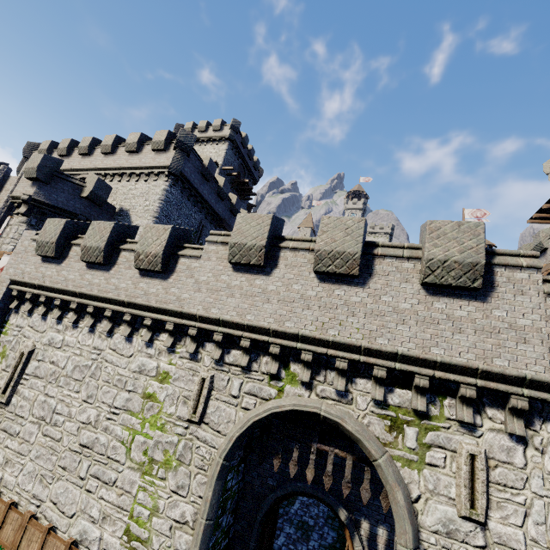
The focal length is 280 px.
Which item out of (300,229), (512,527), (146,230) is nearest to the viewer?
(512,527)

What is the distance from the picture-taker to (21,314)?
12703mm

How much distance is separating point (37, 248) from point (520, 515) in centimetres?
1870

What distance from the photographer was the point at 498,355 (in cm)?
659

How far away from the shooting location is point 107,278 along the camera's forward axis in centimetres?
1125

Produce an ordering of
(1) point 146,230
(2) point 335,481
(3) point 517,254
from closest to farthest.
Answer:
(3) point 517,254, (2) point 335,481, (1) point 146,230

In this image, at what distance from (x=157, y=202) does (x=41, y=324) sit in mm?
12469

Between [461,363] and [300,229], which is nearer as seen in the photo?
[461,363]

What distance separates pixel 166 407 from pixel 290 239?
695 cm

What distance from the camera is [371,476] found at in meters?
8.91

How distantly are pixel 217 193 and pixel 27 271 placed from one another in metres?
17.7

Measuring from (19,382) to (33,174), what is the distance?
1500 cm

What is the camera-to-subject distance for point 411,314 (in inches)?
294

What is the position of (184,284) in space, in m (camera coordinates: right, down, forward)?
(-3.31, 0.33, 10.03)

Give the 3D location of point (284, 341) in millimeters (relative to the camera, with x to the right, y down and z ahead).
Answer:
(272, 2006, 8281)

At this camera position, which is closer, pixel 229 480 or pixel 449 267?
pixel 449 267

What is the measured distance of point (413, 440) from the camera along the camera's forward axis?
689 cm

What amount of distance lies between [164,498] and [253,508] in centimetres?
328

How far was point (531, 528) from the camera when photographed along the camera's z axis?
5801mm

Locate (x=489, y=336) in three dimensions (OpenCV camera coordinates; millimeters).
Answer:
(5281, 1513, 6773)

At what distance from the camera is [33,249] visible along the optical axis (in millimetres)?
13336

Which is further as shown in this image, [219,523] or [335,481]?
[335,481]

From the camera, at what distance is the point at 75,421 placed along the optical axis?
9.92 m
